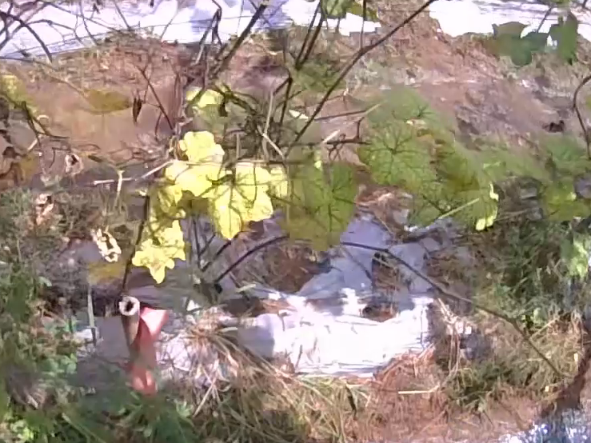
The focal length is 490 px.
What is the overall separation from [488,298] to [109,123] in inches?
60.89

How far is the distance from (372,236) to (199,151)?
97.3cm

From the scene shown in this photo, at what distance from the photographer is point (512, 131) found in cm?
201.1

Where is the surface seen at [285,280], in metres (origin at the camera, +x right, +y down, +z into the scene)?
(-0.026, 0.161, 1.340)

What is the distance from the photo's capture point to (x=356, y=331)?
130.5 centimetres

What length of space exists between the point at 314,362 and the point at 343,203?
73.3 centimetres

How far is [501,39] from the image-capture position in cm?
46.7

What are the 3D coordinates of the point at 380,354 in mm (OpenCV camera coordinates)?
(237, 359, 1293)

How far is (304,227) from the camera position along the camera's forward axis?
0.626 meters

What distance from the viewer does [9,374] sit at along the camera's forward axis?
3.226 ft

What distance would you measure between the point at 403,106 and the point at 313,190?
0.566ft

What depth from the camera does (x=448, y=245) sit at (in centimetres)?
145.0

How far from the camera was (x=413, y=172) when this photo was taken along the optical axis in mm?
581

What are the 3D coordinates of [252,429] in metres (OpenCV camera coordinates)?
(-0.096, 0.520, 1.151)

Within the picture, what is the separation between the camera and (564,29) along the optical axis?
224.2 cm

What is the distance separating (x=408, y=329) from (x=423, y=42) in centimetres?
132.4

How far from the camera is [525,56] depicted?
1.395 ft
